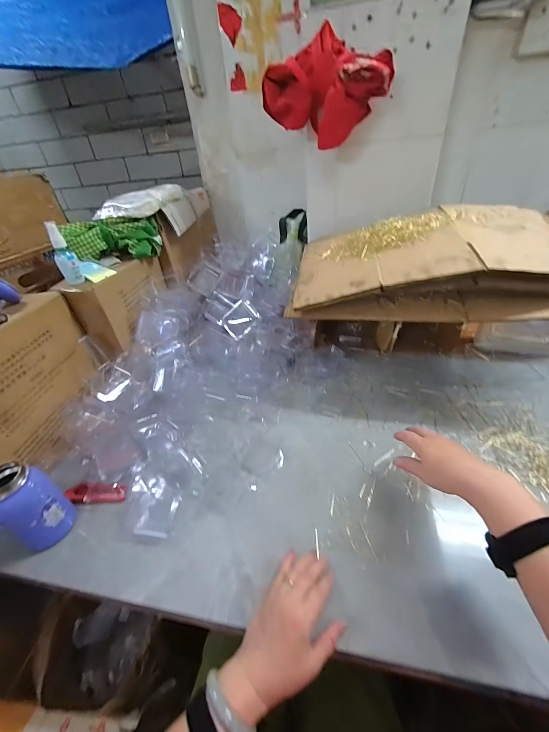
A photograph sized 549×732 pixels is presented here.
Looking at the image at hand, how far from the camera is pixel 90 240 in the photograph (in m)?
0.69

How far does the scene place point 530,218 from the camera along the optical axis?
0.66m

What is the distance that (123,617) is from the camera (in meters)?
0.65

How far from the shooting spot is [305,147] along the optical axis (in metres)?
0.89

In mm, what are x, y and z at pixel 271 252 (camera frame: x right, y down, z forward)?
(-11, -376, 958)

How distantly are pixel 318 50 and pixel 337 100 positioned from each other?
102 millimetres

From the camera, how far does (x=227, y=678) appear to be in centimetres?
31.4

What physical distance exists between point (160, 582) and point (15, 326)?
0.48m

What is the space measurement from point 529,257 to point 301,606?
25.90 inches

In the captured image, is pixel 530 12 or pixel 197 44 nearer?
pixel 530 12

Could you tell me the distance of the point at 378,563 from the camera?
1.365 ft

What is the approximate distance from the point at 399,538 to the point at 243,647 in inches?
9.73

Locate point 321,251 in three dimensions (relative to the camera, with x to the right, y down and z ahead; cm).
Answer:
(11.9, -29.4, 74.4)

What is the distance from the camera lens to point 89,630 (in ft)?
2.08

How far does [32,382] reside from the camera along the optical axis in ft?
1.77

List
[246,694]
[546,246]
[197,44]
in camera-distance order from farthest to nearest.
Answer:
[197,44] → [546,246] → [246,694]

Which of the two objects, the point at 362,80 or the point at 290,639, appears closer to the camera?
the point at 290,639

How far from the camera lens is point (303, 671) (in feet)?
1.05

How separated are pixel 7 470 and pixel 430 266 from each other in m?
0.76

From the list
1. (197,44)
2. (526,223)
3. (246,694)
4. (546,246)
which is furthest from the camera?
(197,44)

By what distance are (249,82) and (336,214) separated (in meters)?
0.45

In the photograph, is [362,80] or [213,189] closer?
[362,80]

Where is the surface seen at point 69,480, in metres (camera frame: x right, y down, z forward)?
(-0.421, 0.234, 0.604)
